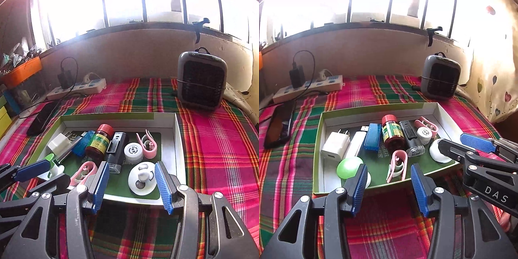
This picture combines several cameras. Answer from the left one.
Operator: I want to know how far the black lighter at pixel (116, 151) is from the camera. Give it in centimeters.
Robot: 17.4
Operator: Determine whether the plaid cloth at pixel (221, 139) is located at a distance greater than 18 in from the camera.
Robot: No.
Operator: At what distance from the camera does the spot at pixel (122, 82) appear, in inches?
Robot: 16.8
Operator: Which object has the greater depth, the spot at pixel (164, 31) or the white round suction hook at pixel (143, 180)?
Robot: spot at pixel (164, 31)
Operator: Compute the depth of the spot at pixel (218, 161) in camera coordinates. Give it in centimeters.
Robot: 15.7
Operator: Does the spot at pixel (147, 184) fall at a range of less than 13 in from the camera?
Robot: Yes.
